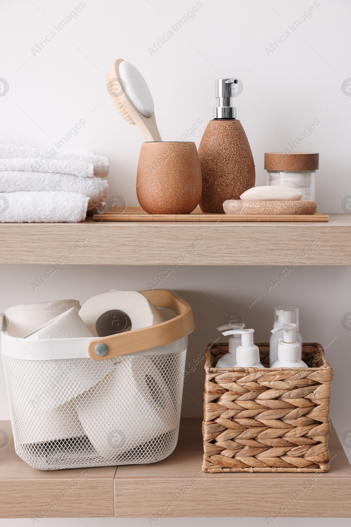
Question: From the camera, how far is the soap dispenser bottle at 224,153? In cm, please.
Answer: Around 91.5 centimetres.

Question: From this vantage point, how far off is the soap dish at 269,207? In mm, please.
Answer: Around 862 millimetres.

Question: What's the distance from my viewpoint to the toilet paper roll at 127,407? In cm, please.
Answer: Estimated at 88.1 centimetres.

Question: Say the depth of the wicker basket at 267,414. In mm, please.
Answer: 858 millimetres, roughly.

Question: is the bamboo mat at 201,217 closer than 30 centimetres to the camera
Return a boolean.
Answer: False

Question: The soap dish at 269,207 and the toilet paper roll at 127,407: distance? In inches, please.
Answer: I get 12.5 inches.

